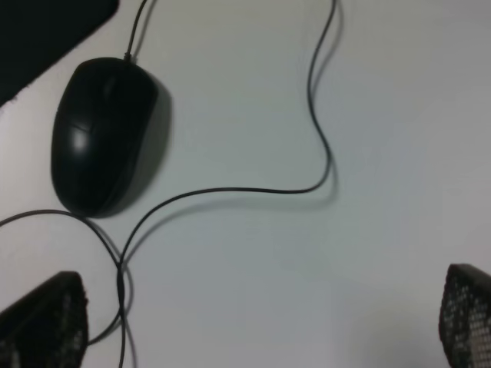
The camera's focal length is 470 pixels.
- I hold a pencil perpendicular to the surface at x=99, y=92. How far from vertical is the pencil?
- 14°
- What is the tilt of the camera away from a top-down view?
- 7°
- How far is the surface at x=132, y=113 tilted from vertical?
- 59°
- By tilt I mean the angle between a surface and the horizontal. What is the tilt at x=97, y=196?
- 45°
